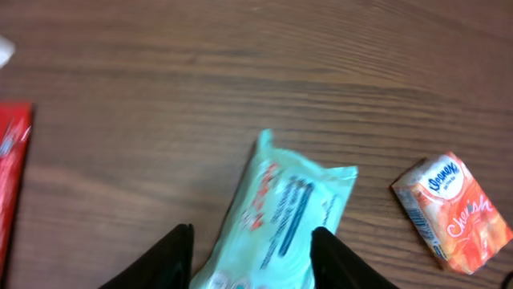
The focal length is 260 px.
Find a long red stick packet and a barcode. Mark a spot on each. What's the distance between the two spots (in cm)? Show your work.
Long red stick packet: at (14, 111), depth ~ 16.8 cm
Barcode: at (415, 215), depth ~ 19.5 cm
Difference across the image ~ 28.8 cm
Depth difference = 19.5 - 16.8 = 2.7 cm
Total distance = sqrt(difference across the image**2 + depth difference**2) = sqrt(28.8**2 + 2.7**2) = 28.9 cm
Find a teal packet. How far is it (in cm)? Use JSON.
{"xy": [292, 193], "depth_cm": 17.0}
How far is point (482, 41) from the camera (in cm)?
27.1
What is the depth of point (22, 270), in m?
0.154
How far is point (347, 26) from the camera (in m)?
0.243
